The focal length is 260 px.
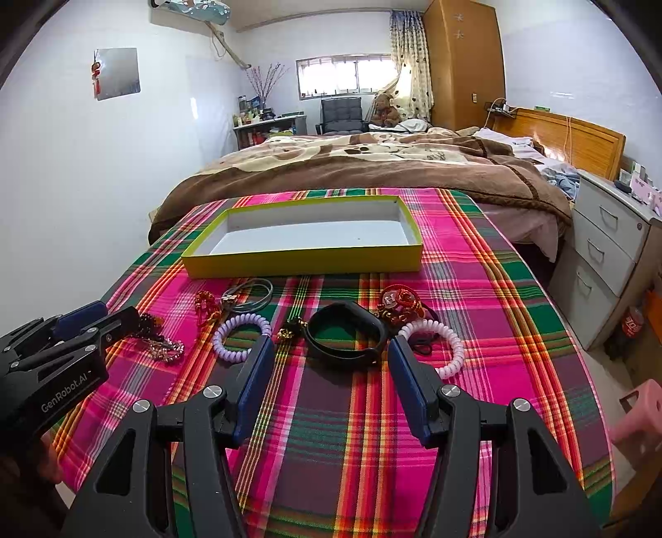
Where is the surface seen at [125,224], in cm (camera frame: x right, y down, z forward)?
(-127.5, -33.0, 118.9)

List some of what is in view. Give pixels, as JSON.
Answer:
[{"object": "pale pink coil tie", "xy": [439, 346]}, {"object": "black band", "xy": [348, 333]}, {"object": "pink stool", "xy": [639, 414]}]

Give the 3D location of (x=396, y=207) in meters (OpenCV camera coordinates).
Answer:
(0.101, -0.104, 0.361)

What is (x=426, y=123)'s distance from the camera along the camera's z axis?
7.380 feet

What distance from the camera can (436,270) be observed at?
0.848 ft

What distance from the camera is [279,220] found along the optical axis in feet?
1.28

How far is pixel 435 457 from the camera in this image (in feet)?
0.38

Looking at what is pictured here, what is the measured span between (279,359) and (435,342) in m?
0.12

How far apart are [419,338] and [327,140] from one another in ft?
4.88

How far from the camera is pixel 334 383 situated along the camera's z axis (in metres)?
0.17

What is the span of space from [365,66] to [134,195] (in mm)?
2718

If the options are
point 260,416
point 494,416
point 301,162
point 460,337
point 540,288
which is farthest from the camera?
point 301,162

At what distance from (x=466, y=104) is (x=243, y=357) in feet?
8.12

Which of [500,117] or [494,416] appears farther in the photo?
[500,117]

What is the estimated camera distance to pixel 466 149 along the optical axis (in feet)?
3.52

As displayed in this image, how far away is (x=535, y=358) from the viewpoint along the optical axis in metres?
0.15

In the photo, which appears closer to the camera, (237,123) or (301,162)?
(301,162)

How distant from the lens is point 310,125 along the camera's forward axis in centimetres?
264.0
